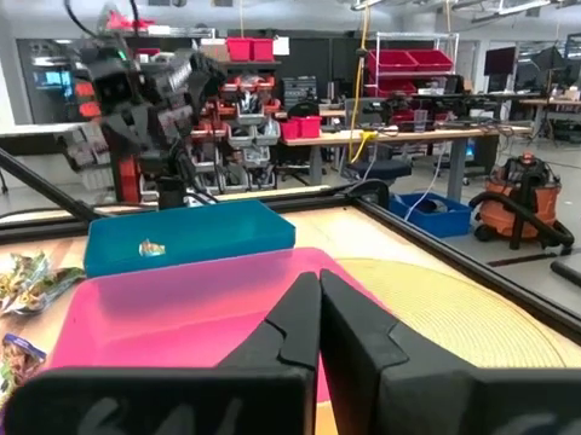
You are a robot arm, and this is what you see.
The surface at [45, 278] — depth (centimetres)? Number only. 46.4
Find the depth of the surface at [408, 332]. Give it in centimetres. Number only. 7.0
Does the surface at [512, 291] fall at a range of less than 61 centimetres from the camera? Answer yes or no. Yes
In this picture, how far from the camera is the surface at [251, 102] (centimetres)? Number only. 210.4
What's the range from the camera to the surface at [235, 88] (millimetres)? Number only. 2064
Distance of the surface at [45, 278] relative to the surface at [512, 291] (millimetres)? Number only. 555
